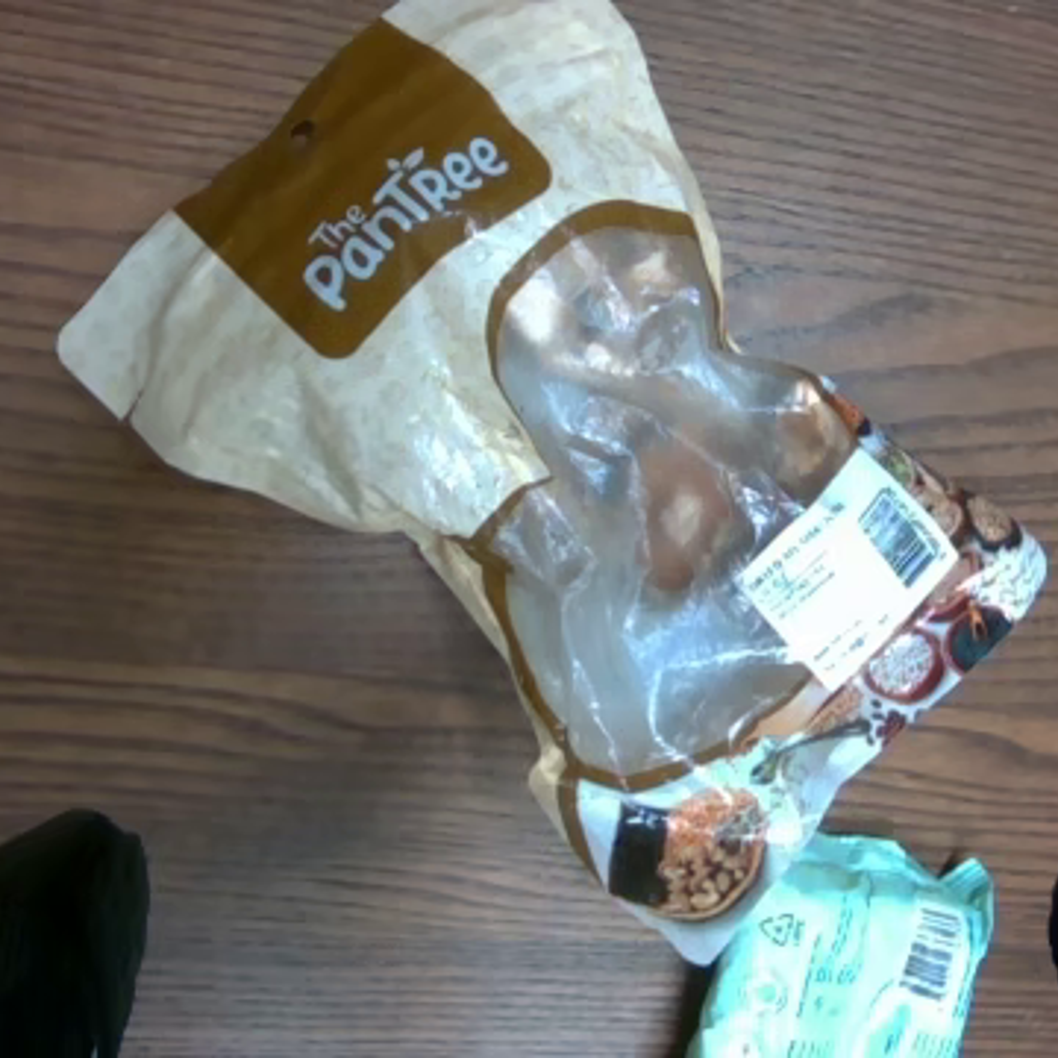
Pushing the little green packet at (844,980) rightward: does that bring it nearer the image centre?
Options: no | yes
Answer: no
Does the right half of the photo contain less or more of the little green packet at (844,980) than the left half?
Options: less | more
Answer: more
